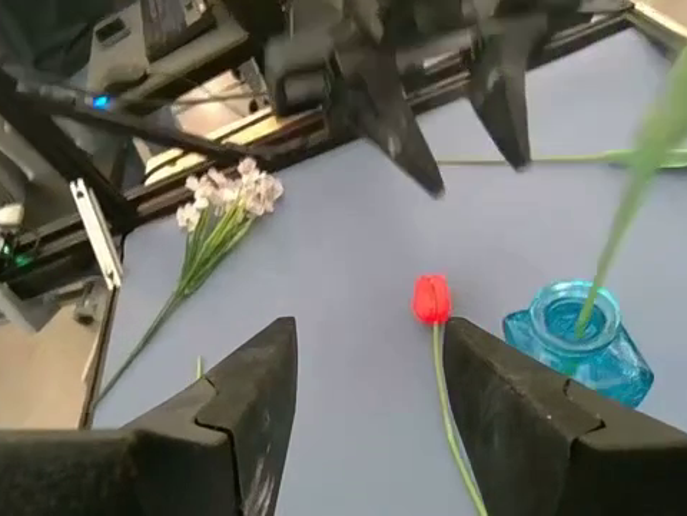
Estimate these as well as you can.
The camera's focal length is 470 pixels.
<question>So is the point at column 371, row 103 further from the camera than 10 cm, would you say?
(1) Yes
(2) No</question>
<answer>(1) Yes</answer>
